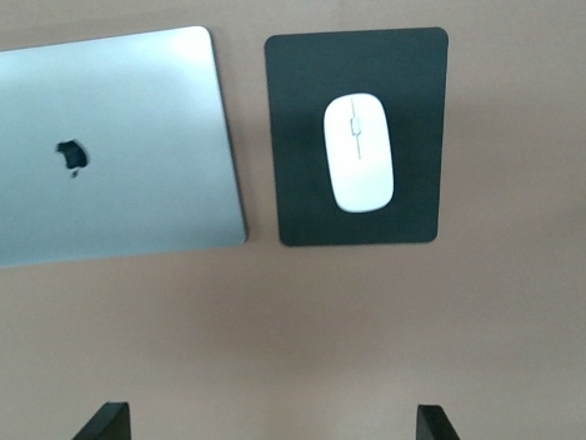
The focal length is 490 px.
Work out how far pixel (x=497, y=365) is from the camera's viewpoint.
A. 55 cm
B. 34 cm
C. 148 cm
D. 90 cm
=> A
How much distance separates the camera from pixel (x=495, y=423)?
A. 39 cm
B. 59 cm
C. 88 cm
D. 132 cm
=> B
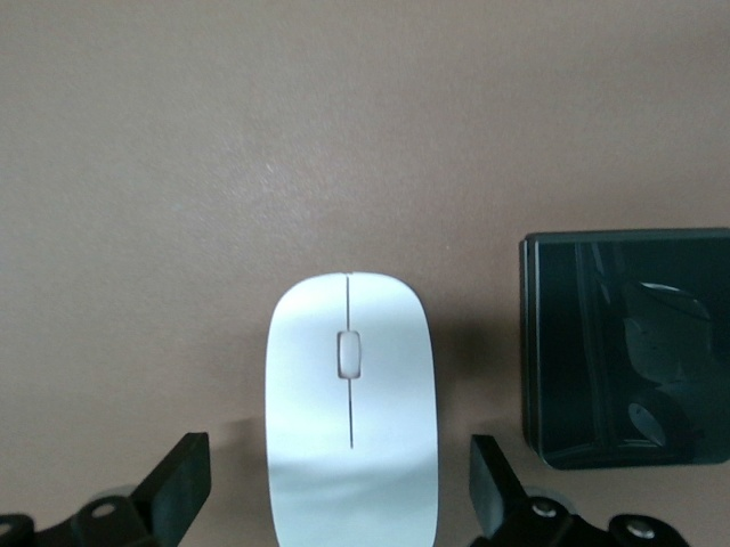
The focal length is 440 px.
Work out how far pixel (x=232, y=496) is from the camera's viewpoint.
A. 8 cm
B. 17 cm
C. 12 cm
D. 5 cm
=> B
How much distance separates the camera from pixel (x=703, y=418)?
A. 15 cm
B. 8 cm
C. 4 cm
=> A
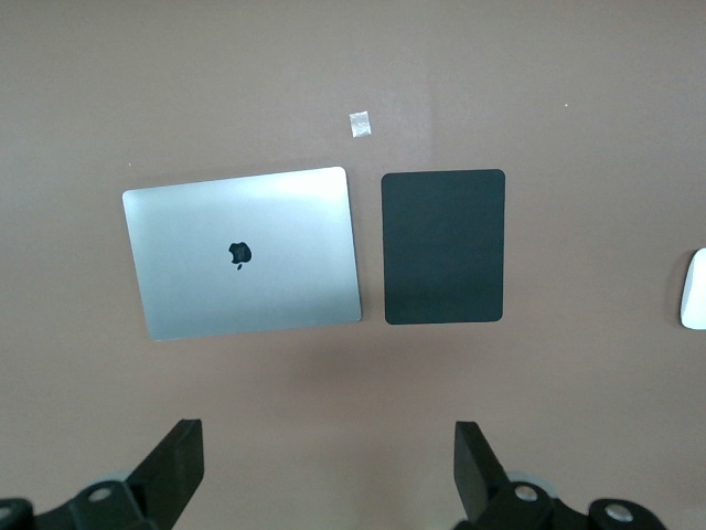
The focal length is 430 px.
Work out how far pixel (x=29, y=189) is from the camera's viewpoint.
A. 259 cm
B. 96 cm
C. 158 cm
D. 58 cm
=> D
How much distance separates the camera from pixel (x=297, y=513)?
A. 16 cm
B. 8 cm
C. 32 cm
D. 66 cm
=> D
